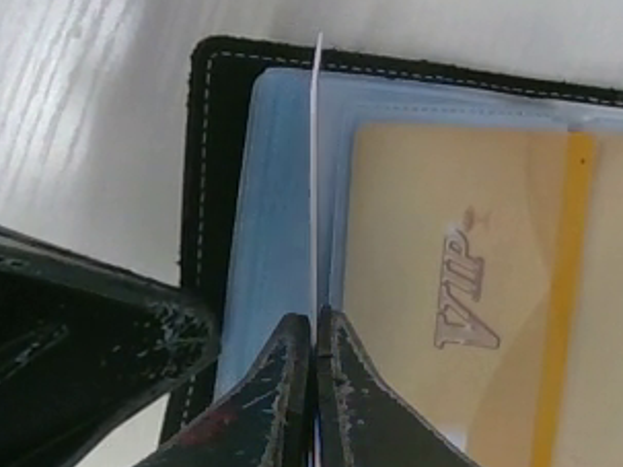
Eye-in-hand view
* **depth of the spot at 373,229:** 17.6cm
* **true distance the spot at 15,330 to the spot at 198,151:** 5.2cm
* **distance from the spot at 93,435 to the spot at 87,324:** 2.2cm
